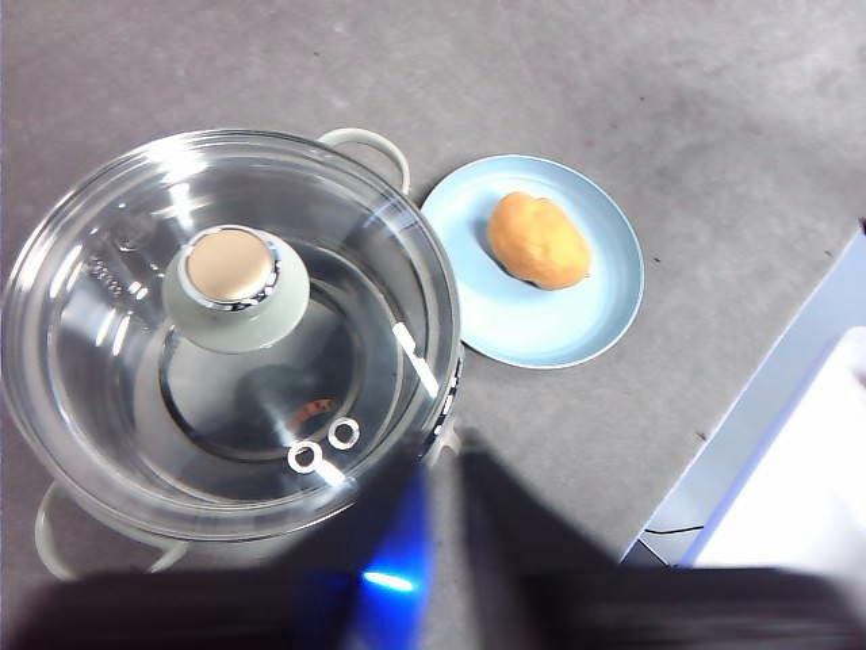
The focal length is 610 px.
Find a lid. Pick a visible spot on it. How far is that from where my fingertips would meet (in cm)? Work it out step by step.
Where the fingertips would meet: pixel (442, 449), depth ≈ 13.3 cm
Lid: pixel (230, 314), depth ≈ 29.5 cm
Ahead = object depth − fingertip depth = 29.5 − 13.3 = 16.2 cm
Right of the fingertips ≈ -10.2 cm
Down from the fingertips ≈ -3.2 cm
Straight-line distance = √(ahead² + right² + down²) = √(16.2² + (-10.2)² + (-3.2)²) = 19.4 cm
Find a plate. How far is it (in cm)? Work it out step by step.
Location: (518, 324)
Opposite edges: (508, 156), (573, 364)
Apparent size = √((573 − 508)² + (364 − 156)²) = 218 px
True size ≈ 20.0 cm
Depth = focal length × true size / apparent size = 610 × 20.0 / 218 = 56.0 cm
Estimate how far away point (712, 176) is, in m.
0.61
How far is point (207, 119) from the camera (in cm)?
54.1
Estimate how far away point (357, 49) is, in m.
0.60
